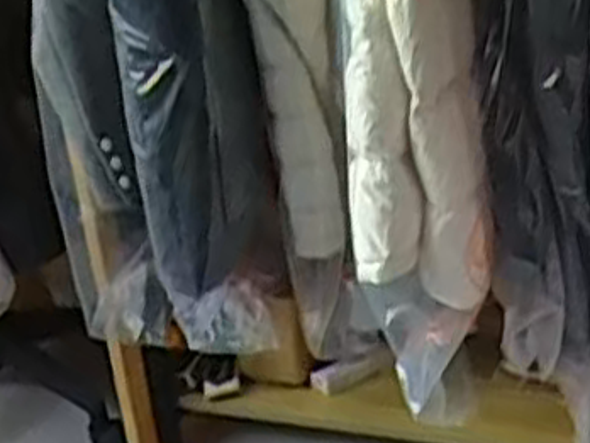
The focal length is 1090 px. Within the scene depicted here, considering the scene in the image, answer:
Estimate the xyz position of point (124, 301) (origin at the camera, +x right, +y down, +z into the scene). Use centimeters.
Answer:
(-22.8, 10.8, 149.6)

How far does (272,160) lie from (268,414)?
19.84 inches

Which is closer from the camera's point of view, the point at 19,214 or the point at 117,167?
the point at 117,167

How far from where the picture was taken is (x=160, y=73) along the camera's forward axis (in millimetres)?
1240

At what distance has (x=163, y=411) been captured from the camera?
168.6 centimetres

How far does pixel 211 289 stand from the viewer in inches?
54.46

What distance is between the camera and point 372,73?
112.6 centimetres

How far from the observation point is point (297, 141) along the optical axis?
1317 mm

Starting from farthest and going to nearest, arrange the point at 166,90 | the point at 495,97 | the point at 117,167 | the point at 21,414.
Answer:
the point at 21,414 → the point at 117,167 → the point at 166,90 → the point at 495,97

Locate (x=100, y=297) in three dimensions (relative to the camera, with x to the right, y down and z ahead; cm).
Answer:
(-26.7, 10.6, 153.9)

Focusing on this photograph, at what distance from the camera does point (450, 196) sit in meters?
1.174

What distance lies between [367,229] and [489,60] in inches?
9.08

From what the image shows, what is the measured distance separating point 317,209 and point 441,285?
0.192 metres

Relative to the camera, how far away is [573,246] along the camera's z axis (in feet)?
4.018

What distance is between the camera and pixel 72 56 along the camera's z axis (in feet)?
4.376

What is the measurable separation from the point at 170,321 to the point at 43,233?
1.520 feet

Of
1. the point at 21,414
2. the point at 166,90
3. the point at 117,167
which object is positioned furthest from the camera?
the point at 21,414

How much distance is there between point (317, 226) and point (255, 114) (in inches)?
6.38

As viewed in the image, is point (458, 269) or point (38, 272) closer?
point (458, 269)

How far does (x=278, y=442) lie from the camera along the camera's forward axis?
169.4cm

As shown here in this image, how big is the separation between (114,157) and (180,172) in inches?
4.59

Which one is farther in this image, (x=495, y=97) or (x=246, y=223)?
(x=246, y=223)

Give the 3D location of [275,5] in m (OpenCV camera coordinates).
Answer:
(-0.021, -0.238, 1.220)
